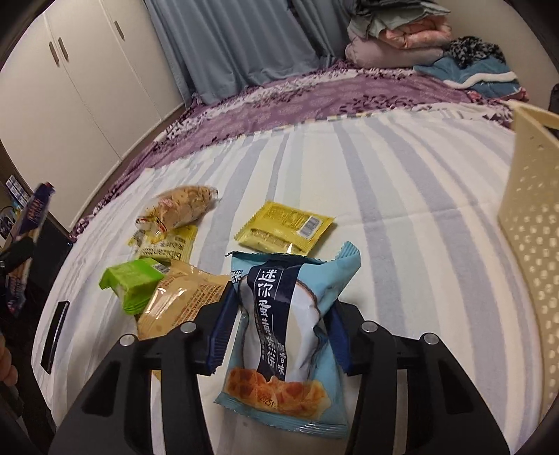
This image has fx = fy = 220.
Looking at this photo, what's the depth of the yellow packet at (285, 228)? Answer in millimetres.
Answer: 183 mm, roughly.
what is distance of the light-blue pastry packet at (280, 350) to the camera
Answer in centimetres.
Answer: Approximately 8.3 cm.
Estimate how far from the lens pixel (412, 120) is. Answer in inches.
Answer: Approximately 12.0 in.
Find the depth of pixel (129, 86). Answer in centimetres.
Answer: I'd say 76.3 cm.
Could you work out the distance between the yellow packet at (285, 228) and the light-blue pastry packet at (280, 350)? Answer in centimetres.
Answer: 11.4 cm or so.
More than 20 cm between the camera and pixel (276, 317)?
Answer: No
